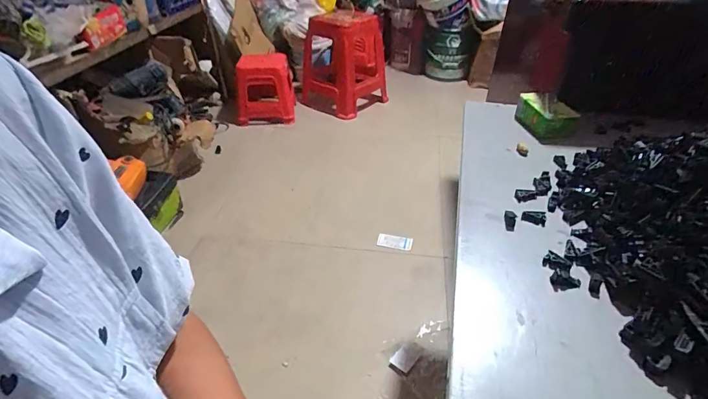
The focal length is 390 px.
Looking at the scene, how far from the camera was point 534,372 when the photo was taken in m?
0.358

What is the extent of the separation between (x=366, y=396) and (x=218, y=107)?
1807 millimetres

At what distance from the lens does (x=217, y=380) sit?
303mm

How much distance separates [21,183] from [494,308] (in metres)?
0.395

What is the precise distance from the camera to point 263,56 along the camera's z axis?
6.749ft

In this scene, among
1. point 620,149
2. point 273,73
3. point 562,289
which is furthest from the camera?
point 273,73

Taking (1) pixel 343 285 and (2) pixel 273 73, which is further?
(2) pixel 273 73

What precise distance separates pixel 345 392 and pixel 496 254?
1.937 ft

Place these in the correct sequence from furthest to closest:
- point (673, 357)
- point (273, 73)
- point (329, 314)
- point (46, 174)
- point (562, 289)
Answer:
1. point (273, 73)
2. point (329, 314)
3. point (562, 289)
4. point (673, 357)
5. point (46, 174)

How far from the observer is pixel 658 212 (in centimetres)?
46.0

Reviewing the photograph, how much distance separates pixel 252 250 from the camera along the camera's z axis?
1298 mm

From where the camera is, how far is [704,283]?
14.91 inches

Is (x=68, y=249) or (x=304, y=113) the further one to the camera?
(x=304, y=113)

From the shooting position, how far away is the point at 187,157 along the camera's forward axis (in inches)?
61.83

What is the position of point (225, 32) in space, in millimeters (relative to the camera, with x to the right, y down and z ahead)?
(-678, -883, 2084)

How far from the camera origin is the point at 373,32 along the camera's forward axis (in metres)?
2.063

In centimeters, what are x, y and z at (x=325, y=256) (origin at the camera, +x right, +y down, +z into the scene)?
(-8.5, 17.2, 119.9)

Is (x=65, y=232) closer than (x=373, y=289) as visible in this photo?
Yes

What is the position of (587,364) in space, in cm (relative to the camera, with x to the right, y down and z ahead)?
(21.4, 15.2, 36.2)

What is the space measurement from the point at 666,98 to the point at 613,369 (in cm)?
60.8

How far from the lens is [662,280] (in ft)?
1.305

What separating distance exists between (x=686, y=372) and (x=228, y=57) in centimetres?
218.4

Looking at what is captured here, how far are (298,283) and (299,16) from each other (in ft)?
5.724
